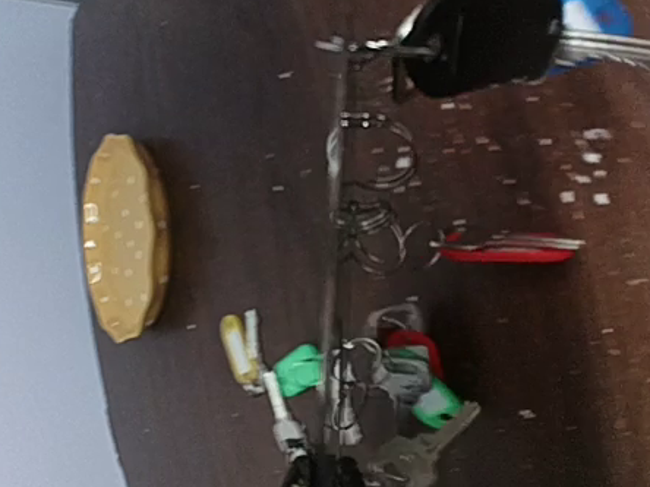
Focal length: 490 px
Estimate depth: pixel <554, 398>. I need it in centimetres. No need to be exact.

approximately 17cm

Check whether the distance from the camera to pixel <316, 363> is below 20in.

yes

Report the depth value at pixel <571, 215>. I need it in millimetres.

approximately 163mm

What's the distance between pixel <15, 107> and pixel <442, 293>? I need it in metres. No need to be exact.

approximately 0.64m

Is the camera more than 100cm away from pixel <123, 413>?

no

